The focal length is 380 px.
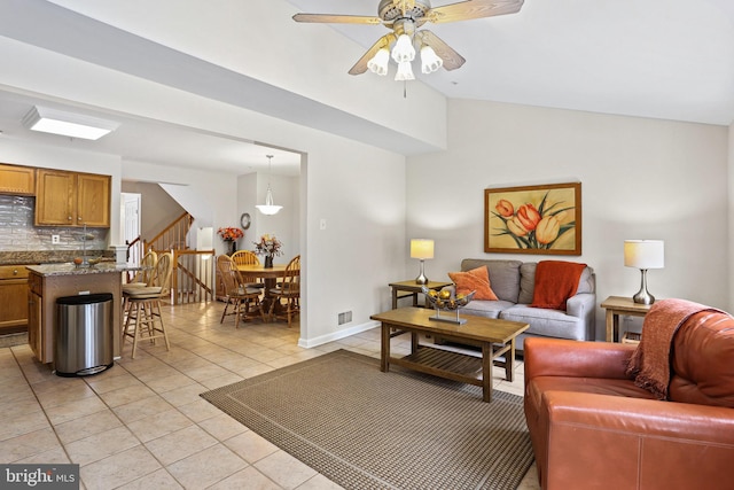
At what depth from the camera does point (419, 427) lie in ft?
8.04

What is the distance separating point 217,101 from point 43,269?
2.33 m

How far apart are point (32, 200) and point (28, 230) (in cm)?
41

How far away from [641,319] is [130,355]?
17.1 ft

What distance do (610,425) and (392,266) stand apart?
410 cm

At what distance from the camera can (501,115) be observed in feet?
15.6

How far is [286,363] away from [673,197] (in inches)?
161

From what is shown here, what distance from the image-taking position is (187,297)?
730 cm

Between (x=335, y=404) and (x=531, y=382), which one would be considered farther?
(x=335, y=404)

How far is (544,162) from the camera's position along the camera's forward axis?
4.48 m

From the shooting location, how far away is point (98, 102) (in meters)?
2.74

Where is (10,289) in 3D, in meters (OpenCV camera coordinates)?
(-4.41, 0.55, 4.73)

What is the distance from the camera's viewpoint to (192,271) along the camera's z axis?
7570 mm

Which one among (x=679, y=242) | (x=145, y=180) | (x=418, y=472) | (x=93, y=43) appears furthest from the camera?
(x=145, y=180)

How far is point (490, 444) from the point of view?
2244mm

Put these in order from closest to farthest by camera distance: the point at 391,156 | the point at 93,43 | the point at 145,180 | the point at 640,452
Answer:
1. the point at 640,452
2. the point at 93,43
3. the point at 391,156
4. the point at 145,180

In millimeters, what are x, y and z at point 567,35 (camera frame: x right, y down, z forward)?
(1454, -1525, 2777)

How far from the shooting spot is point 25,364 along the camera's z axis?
361 centimetres

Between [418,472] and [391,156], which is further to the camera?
[391,156]

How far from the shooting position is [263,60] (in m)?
2.90

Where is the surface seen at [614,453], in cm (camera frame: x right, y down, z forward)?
(94, 79, 145)

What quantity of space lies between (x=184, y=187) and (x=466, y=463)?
23.0ft

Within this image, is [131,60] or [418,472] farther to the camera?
[131,60]
